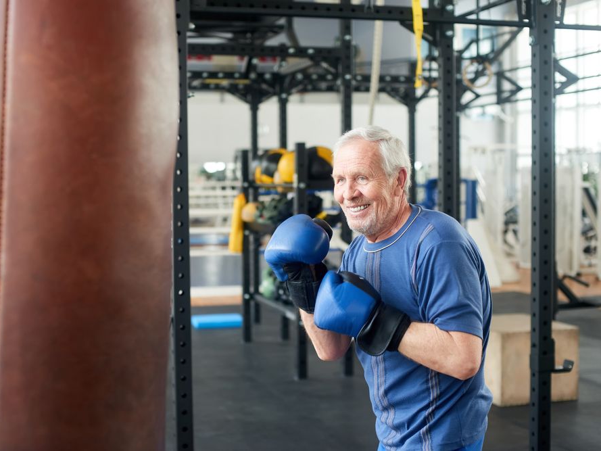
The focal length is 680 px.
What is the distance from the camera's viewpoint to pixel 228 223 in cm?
1602

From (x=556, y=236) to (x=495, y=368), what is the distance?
231 inches

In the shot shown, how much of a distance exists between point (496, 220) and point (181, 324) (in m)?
9.61

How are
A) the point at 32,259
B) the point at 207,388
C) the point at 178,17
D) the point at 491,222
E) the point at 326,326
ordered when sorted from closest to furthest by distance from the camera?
the point at 32,259 < the point at 326,326 < the point at 178,17 < the point at 207,388 < the point at 491,222

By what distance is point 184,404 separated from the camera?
2426 mm

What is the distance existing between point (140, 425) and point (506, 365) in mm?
3876

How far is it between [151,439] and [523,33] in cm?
1991

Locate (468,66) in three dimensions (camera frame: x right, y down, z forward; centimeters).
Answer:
(164, -155, 663)

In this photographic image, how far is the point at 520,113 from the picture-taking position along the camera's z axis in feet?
65.4

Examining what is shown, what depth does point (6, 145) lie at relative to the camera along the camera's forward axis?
0.71 metres

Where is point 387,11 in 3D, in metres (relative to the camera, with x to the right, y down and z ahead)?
(0.39, -0.95, 3.00)

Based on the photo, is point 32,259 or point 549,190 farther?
point 549,190

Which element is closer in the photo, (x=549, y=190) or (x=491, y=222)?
(x=549, y=190)

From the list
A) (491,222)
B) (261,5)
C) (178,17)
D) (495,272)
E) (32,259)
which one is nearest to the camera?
(32,259)

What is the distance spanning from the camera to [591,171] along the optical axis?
12834 millimetres

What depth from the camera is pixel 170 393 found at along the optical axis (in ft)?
15.5

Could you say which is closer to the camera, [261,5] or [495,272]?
[261,5]

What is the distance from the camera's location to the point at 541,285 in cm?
293

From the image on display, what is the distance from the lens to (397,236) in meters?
1.76

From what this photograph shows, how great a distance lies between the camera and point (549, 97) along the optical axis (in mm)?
2956

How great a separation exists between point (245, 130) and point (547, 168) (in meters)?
16.4

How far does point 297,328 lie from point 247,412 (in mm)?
819

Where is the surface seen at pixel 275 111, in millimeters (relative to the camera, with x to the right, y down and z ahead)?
(-708, -3211, 19101)
